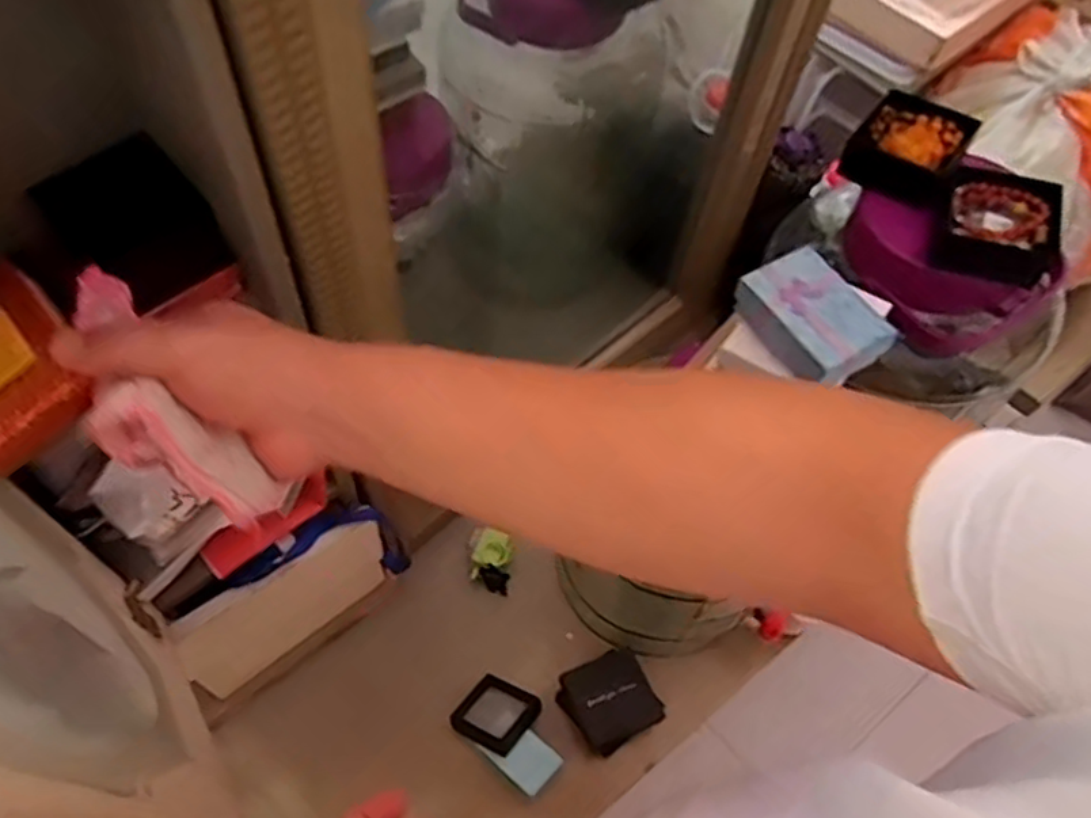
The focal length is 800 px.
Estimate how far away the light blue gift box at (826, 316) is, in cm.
47.9
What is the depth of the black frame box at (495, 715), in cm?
82.2
